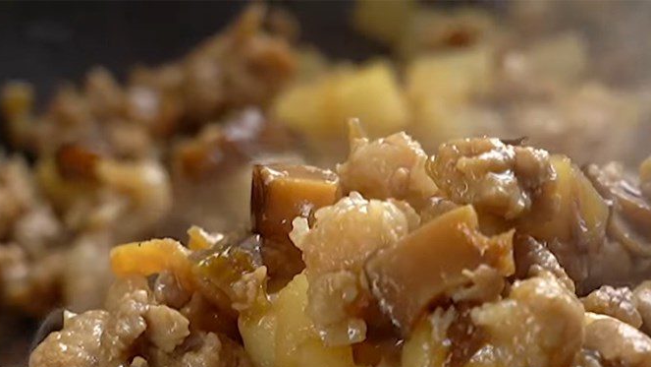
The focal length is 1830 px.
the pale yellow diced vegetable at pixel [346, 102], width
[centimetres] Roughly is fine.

around 1 centimeter

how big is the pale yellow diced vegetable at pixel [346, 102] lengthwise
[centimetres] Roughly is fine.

around 2 centimeters

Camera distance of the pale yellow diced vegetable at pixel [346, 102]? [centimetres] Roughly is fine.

around 27 centimeters

